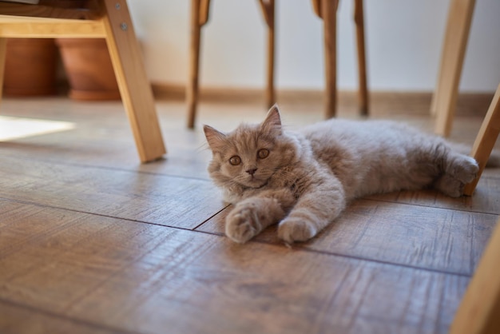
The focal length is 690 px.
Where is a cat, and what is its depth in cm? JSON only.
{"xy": [323, 172], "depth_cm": 95.2}
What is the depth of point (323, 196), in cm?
89.2
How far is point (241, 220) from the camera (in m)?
0.830
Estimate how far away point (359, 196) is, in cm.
101.1
